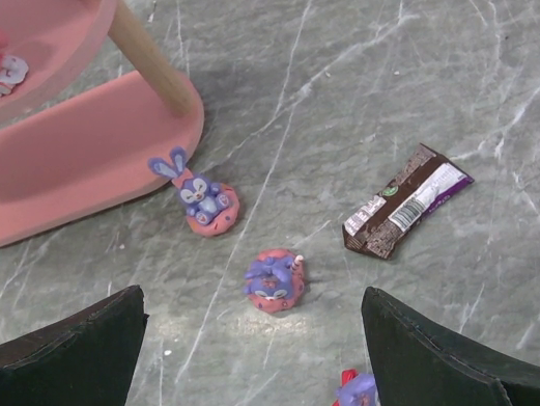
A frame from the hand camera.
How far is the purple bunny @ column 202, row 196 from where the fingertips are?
29.4 centimeters
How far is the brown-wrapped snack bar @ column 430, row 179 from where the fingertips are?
28.7 centimeters
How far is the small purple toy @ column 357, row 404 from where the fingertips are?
19.1 centimeters
